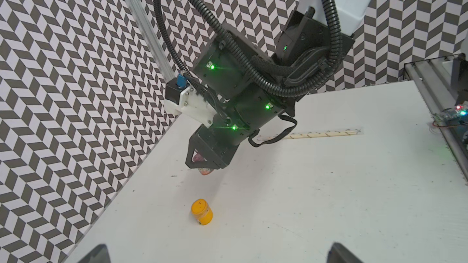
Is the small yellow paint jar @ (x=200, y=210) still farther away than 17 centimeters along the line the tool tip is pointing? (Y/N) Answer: Y
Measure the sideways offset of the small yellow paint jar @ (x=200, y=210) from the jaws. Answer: left 1.4 centimeters
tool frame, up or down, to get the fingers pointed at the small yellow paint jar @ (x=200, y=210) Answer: down
